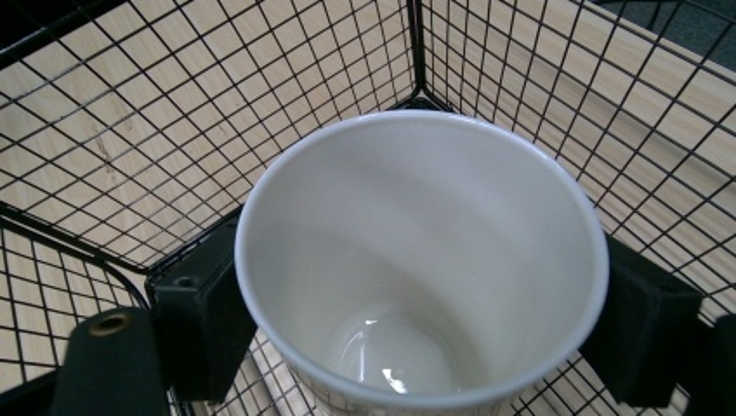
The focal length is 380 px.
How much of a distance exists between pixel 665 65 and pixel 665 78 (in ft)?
0.04

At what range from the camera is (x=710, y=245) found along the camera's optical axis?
0.567 ft

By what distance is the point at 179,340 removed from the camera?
6.3 centimetres

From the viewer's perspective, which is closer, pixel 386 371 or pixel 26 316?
pixel 386 371

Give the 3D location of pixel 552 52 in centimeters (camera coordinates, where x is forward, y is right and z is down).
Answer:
(24.2, 12.0, -10.0)

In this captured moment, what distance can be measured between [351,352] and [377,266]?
0.03m

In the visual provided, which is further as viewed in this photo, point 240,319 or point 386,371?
point 386,371

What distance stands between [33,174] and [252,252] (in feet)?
1.01

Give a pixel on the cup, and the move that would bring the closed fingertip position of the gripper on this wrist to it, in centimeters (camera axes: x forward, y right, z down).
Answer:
(417,260), offset (0.2, 0.6, 1.0)

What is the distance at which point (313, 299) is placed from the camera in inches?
3.87

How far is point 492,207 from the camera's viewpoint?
0.09m

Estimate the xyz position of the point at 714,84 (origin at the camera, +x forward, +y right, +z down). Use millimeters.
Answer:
(214, 197, -71)

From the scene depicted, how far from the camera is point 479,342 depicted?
104 mm

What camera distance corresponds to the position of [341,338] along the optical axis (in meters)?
0.12

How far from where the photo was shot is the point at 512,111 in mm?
225

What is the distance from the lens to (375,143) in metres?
0.09

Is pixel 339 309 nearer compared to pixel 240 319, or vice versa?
pixel 240 319

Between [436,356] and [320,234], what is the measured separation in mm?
59
